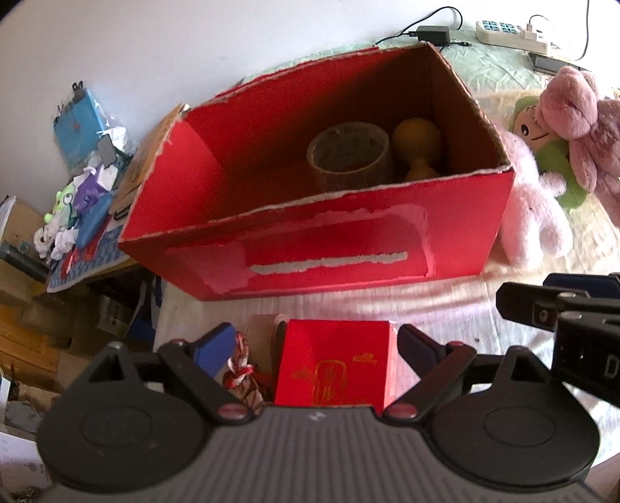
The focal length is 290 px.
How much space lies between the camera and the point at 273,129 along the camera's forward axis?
30.9cm

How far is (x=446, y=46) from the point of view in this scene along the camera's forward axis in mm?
413

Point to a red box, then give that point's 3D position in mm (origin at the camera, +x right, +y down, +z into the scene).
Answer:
(318, 216), at (0, -22, 157)

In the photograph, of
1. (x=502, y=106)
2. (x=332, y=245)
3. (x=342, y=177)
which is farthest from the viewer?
(x=502, y=106)

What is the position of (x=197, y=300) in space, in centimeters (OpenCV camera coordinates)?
(-13.7, 4.9, 30.5)

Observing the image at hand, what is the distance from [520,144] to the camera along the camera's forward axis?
0.613 ft

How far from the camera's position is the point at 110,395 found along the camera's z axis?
0.167 ft

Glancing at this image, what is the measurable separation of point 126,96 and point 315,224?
794 mm

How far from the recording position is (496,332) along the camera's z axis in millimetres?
195

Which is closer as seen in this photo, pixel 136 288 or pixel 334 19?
pixel 334 19

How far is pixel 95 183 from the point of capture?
0.567 meters

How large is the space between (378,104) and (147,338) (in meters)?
0.974

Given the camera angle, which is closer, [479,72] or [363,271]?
[363,271]

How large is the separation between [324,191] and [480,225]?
0.512 ft

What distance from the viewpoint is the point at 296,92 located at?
266mm

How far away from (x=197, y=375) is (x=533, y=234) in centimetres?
24.2

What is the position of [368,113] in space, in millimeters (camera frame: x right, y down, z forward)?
(54, -156, 284)

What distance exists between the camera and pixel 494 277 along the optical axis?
0.215m
